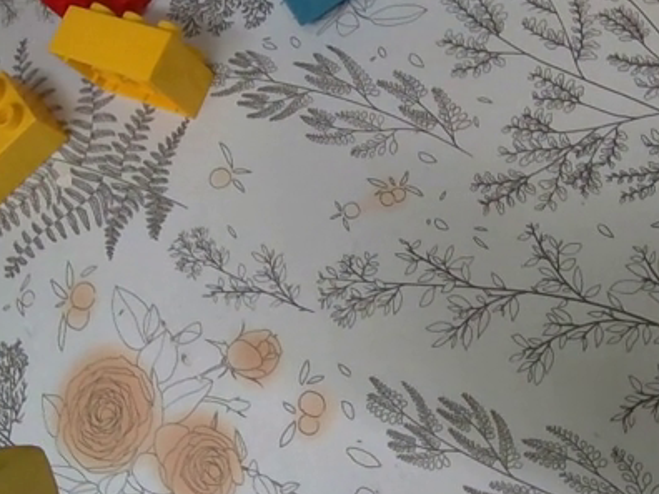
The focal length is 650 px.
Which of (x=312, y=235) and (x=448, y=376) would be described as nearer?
(x=448, y=376)

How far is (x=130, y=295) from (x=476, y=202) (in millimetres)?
127

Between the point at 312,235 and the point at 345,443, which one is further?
the point at 312,235

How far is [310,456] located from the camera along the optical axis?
0.669 ft

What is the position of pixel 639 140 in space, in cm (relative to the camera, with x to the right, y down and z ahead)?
(9.6, -3.3, 19.4)

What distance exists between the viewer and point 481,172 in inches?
8.19

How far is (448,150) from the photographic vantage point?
0.213 metres

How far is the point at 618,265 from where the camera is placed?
7.40 inches

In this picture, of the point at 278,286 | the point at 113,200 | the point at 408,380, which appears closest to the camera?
the point at 408,380

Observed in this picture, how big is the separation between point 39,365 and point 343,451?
119 mm

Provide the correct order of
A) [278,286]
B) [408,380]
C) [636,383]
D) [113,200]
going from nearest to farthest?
[636,383] < [408,380] < [278,286] < [113,200]

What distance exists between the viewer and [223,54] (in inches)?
9.88

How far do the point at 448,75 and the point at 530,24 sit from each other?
0.033 m

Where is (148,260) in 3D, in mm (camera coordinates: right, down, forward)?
(-65, 5, 239)

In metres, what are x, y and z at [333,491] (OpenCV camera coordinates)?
(0.001, 0.074, 0.199)

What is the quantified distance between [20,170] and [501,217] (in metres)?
0.187

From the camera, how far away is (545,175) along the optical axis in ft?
0.660

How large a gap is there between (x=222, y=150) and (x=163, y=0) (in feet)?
0.249

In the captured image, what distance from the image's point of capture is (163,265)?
0.776 feet

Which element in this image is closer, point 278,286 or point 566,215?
point 566,215

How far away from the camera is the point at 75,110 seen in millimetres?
267

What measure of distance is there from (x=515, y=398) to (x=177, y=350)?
4.46 inches

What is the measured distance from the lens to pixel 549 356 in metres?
0.188
